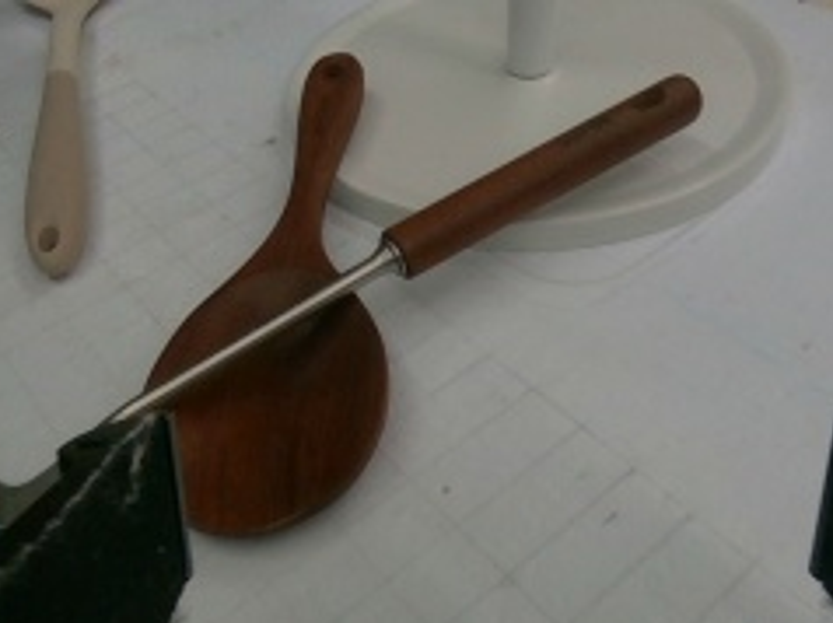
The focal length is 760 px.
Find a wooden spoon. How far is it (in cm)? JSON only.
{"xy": [267, 376], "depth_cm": 22.7}
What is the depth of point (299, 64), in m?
0.343
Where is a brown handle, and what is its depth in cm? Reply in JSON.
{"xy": [635, 124], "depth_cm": 24.9}
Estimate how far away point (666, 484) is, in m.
0.204
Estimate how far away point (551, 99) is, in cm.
30.4
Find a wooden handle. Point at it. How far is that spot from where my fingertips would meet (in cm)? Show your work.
Where the fingertips would meet: at (481, 462), depth ≈ 11.2 cm
Wooden handle: at (57, 169), depth ≈ 29.9 cm
Forward = object depth - fingertip depth = 29.9 - 11.2 = 18.7 cm
Right of the fingertips ≈ -15.2 cm
Down from the fingertips ≈ -10.5 cm
Distance = sqrt(forward^2 + right^2 + down^2) = sqrt(18.7^2 + (-15.2)^2 + (-10.5)^2) = 26.3 cm
